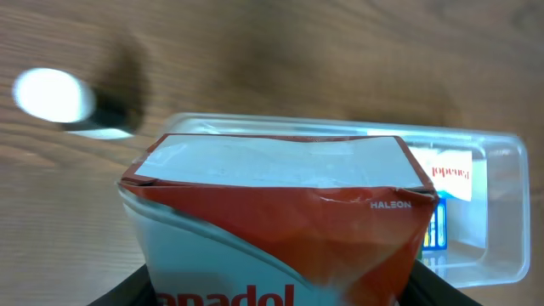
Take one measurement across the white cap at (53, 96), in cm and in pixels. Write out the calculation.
Actual span ≈ 3.1 cm
Opposite edges: (49, 121), (59, 71)
Span in the image = √((59 − 49)² + (121 − 71)²) = 51 px
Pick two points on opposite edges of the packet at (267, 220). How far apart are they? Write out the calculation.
Actual span ≈ 6.5 cm
Opposite edges: (131, 220), (429, 220)
Span in the image = 429 − 131 = 298 px
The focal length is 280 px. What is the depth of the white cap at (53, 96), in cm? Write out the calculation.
Depth = focal length × actual span / span in the image = 280 × 3.1 / 51 = 17.0 cm
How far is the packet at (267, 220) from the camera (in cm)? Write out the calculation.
Depth = focal length × actual span / span in the image = 280 × 6.5 / 298 = 6.1 cm
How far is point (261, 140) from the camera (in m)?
0.077
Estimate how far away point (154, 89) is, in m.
0.277
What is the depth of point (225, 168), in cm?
6.5
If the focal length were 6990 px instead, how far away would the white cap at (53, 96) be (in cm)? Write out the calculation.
Depth = focal length × actual span / span in the image = 6990 × 3.1 / 51 = 424.9 cm
